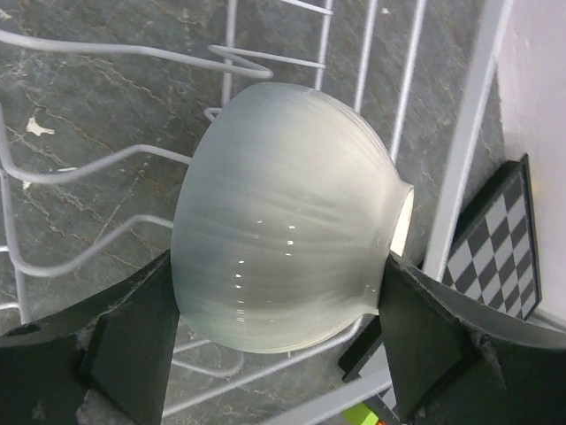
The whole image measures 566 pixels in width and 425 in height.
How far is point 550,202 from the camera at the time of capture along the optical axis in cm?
46.6

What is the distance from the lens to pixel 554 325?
0.60 metres

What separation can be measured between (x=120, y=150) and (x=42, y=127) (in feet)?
0.12

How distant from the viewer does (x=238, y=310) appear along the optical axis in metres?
0.12

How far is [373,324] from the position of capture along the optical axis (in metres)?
0.38

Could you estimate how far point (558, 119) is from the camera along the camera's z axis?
39.1cm

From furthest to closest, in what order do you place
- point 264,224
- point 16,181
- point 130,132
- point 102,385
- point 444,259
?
point 444,259
point 130,132
point 16,181
point 264,224
point 102,385

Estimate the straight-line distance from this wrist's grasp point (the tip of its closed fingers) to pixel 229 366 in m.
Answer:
0.18

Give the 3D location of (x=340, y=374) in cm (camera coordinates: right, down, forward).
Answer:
(5.7, 16.1, 37.8)

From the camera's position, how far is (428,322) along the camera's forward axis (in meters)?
0.09

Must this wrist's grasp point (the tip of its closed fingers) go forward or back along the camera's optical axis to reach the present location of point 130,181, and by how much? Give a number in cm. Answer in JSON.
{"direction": "forward", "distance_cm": 5.6}

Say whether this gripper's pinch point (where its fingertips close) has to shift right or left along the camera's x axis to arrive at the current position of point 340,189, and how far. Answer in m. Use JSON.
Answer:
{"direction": "right", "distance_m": 0.019}

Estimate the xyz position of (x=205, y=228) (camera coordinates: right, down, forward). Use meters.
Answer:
(-0.024, 0.005, 0.121)

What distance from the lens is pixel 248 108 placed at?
0.425 feet

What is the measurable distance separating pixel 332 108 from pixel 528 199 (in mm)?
429

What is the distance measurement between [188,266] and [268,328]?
3.3 centimetres

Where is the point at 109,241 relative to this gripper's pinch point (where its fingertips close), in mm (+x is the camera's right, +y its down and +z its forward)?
(-94, -1, 60)

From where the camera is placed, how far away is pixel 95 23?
0.576 ft

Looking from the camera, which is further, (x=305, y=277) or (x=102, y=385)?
(x=305, y=277)

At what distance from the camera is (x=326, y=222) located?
0.12 m

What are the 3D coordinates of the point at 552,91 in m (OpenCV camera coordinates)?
(0.269, -0.120, 0.377)

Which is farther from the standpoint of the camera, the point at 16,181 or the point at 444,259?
the point at 444,259

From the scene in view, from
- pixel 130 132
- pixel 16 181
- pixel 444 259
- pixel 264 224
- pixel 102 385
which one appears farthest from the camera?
pixel 444 259

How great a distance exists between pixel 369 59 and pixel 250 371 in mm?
254

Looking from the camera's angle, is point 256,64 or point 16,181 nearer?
point 16,181

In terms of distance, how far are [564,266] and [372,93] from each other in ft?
1.41
